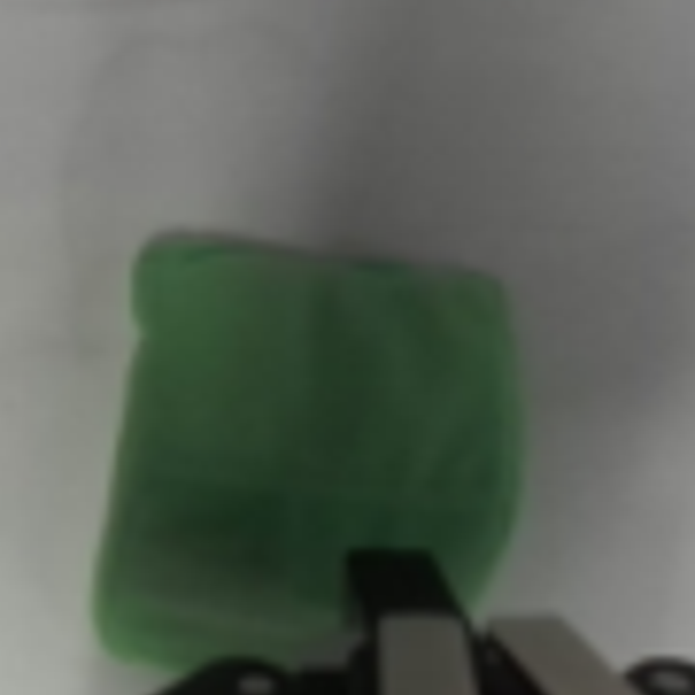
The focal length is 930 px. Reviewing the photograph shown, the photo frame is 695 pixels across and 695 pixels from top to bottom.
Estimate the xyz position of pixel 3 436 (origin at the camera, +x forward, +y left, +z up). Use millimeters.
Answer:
(199, 76, -19)

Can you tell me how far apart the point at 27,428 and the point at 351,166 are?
0.299 ft

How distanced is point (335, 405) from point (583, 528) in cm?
8.1

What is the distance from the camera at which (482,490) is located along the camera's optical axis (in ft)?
0.571

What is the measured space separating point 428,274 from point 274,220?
35mm

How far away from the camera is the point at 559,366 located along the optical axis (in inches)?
8.69

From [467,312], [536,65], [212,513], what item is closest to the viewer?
[212,513]

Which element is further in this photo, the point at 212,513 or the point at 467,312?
the point at 467,312

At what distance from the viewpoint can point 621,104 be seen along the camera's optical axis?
220mm

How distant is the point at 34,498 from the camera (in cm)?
20.1

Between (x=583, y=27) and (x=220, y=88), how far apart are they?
0.256ft

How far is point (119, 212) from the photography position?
7.95 inches

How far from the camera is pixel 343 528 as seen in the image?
0.171 metres

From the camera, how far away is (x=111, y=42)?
201mm

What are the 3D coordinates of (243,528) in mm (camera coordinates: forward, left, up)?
(170, 19, -34)

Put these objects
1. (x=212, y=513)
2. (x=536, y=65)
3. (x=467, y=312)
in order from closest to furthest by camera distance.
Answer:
1. (x=212, y=513)
2. (x=467, y=312)
3. (x=536, y=65)

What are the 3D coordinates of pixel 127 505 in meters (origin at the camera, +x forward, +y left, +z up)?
(0.169, 0.041, -0.029)

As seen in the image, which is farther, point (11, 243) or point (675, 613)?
point (675, 613)

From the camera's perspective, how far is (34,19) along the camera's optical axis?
0.198m

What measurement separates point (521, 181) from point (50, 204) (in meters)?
0.102

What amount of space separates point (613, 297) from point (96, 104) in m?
0.121

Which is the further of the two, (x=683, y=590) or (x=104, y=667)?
(x=683, y=590)

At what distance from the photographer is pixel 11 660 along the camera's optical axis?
0.661ft
